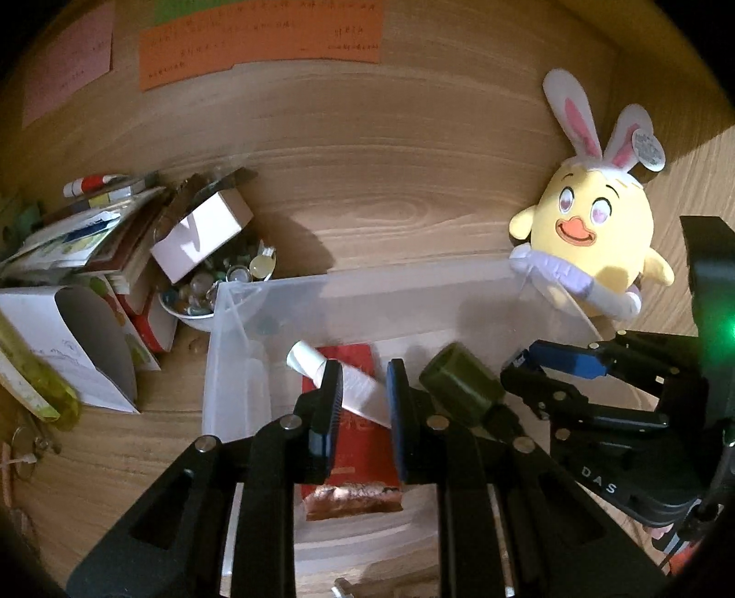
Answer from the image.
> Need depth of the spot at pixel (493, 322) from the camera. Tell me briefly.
Looks like 26.2cm.
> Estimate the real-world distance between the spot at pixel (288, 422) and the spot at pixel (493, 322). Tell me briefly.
Roughly 23.9cm.
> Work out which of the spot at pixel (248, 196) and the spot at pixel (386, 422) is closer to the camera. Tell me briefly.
The spot at pixel (386, 422), I think.
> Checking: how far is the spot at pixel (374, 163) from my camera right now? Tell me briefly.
Approximately 24.4cm.
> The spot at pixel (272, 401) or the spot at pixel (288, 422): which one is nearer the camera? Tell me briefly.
The spot at pixel (288, 422) is in front.
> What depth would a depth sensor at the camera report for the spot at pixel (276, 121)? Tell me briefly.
Looks like 19.4cm.
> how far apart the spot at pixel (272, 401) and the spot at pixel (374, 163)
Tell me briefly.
Straight line: 22.2cm.
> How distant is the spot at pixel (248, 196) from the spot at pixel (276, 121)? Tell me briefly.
My estimate is 7.5cm.
